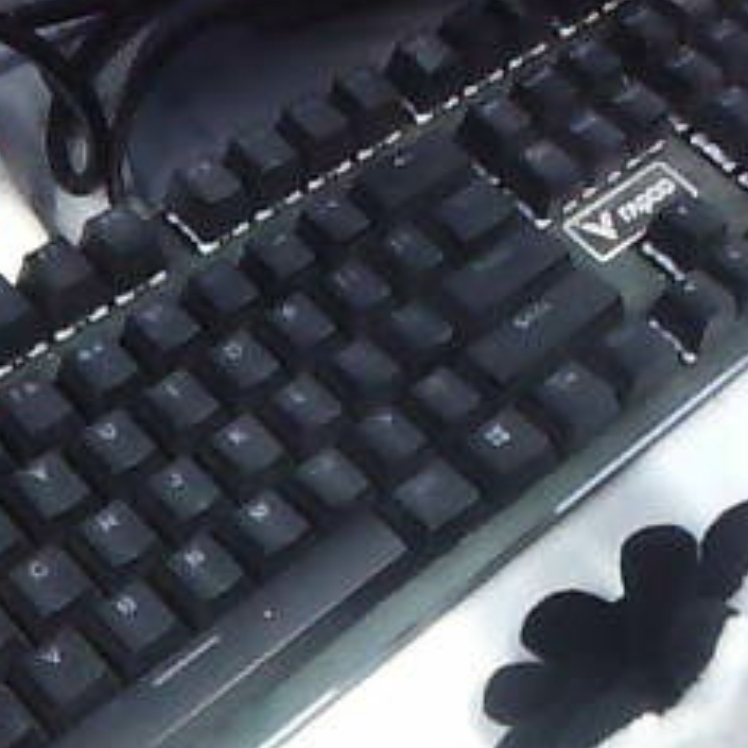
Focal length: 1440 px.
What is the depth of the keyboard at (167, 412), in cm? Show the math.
Physical size ≈ 13.0 cm
Edge pixels: (71, 242), (329, 699)
Apparent size = √((329 - 71)² + (699 - 242)²) = 525 px
Depth = focal length × physical size / apparent size = 1440 × 13.0 / 525 = 35.7 cm
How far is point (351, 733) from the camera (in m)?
0.344
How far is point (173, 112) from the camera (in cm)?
42.7
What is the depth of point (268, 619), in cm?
31.8
